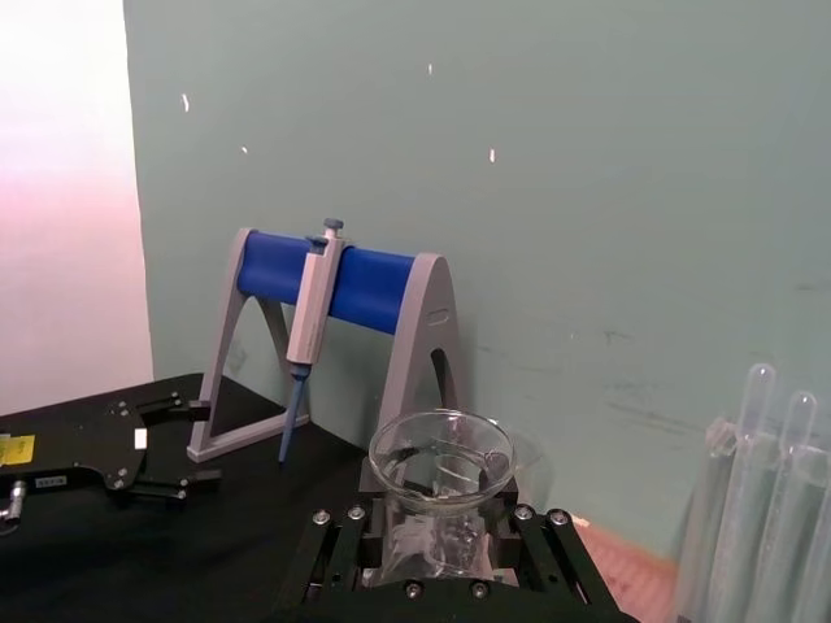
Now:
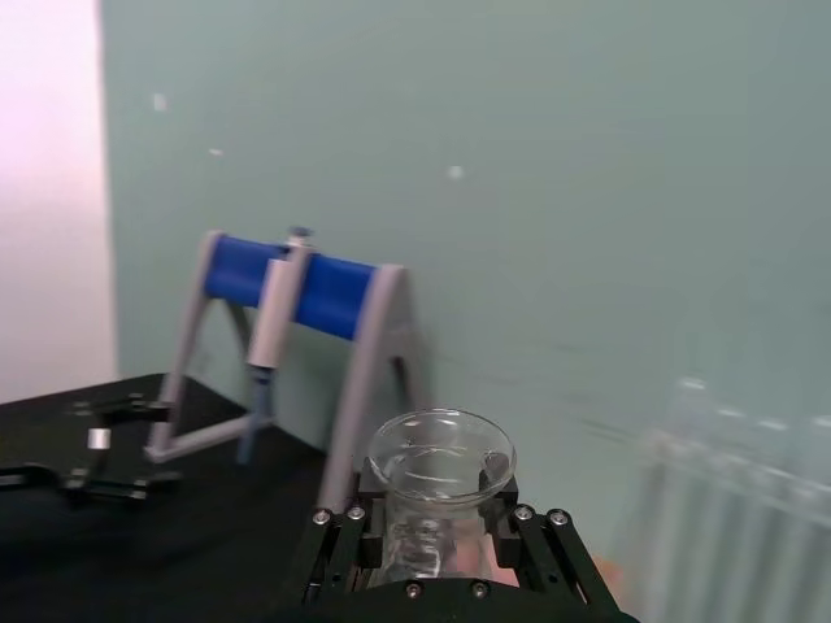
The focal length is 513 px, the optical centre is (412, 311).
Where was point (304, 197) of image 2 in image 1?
[334, 190]
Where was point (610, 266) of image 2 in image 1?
[663, 246]
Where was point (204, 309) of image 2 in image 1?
[239, 306]
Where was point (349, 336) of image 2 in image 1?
[387, 329]
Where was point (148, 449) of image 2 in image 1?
[188, 449]
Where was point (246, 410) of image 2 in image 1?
[283, 408]
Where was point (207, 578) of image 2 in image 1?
[251, 578]
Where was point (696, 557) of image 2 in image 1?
[768, 555]
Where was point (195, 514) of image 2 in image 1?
[236, 514]
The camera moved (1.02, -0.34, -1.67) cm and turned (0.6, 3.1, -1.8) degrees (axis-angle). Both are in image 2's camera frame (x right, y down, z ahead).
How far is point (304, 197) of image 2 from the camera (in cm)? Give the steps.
In image 1: (334, 190)
Lens distortion: small
With the camera's turn undone = (334, 190) rotated by (-0.6, -3.1, 1.8) degrees = (309, 192)
Parallax in x = 309 − 304 = 5 px, too small to triangulate
Depth by eye ≈ 62.7 cm
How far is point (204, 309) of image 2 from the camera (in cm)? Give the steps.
In image 1: (239, 306)
Lens distortion: small
With the camera's turn undone = (239, 306) rotated by (-0.6, -3.1, 1.8) degrees = (208, 305)
Parallax in x = 208 − 204 = 4 px, too small to triangulate
Depth by eye ≈ 60.0 cm
